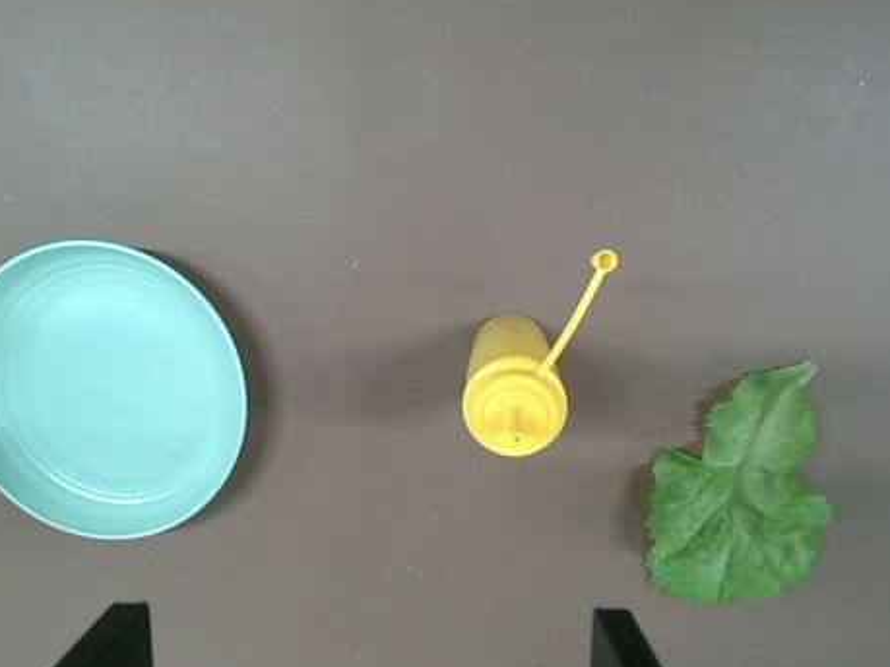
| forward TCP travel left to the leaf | 306 millimeters |
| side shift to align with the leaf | Right: 212 millimeters |
